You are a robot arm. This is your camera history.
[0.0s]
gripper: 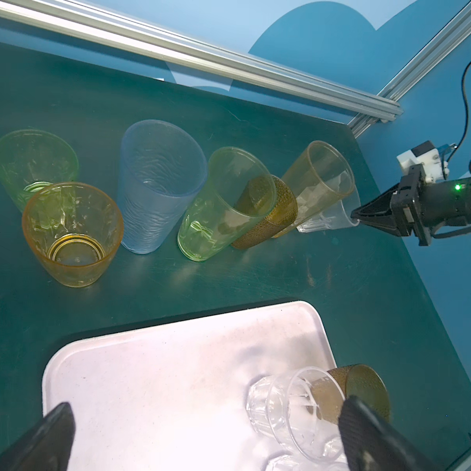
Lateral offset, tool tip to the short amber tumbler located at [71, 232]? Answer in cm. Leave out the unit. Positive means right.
-15.3

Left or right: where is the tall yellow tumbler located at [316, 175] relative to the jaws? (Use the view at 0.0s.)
right

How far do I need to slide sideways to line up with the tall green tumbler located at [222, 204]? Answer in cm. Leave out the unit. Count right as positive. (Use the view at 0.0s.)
+2.0

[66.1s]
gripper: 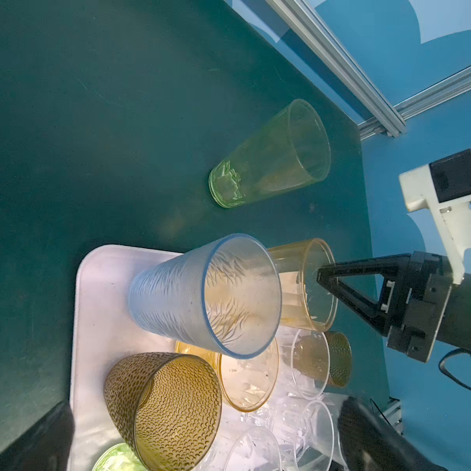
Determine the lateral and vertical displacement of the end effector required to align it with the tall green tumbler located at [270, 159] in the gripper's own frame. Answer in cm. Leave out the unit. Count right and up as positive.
[+7.3, +5.1]

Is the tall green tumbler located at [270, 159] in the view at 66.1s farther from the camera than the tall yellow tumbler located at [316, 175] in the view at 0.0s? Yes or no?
no

